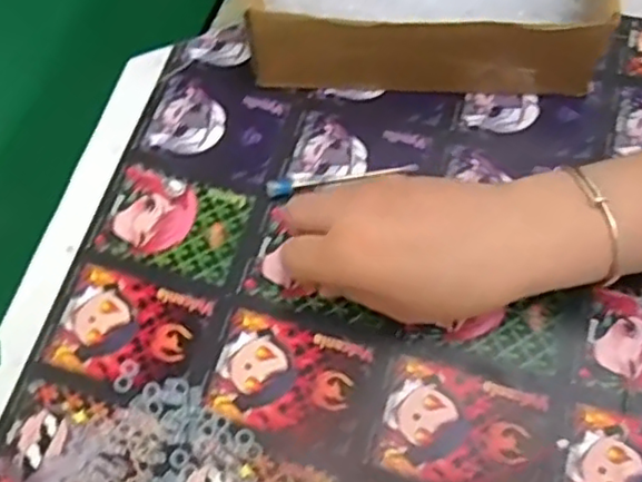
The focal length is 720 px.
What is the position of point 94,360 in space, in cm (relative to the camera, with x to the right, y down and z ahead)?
(-12.2, 6.3, 39.4)

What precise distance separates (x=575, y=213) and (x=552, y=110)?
0.440 ft

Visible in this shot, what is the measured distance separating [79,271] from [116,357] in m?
0.056

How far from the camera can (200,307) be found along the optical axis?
1.321 ft

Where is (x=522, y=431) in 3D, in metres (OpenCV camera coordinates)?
(0.101, 0.095, 0.368)

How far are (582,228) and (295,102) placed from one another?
0.663 ft

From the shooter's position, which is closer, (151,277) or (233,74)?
(151,277)

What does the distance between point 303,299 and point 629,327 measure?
0.173m

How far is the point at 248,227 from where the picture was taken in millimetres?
421

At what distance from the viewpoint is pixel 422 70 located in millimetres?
427

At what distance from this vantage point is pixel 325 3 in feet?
1.357

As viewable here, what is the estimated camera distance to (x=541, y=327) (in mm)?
383

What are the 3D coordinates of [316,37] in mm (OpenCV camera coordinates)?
(-2, -115, 397)

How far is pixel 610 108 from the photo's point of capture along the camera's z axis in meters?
0.434

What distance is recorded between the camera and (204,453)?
37.1 cm

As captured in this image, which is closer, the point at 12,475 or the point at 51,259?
the point at 12,475

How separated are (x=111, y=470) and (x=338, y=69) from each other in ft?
0.839

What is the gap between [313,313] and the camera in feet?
1.310

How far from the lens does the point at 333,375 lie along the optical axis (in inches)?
15.16

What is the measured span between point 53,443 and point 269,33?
0.246 metres

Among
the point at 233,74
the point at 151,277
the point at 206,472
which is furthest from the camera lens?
the point at 233,74

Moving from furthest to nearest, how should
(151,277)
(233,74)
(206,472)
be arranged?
(233,74) > (151,277) > (206,472)

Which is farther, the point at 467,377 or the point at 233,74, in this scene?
the point at 233,74
